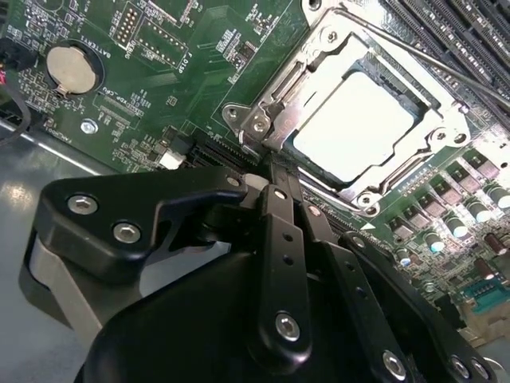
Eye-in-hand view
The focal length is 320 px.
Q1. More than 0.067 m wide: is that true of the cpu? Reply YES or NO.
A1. NO.

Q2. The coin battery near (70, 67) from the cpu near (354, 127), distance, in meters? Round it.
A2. 0.13 m.

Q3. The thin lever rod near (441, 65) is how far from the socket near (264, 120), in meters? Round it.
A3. 0.08 m.

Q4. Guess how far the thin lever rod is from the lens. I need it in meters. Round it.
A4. 0.13 m.

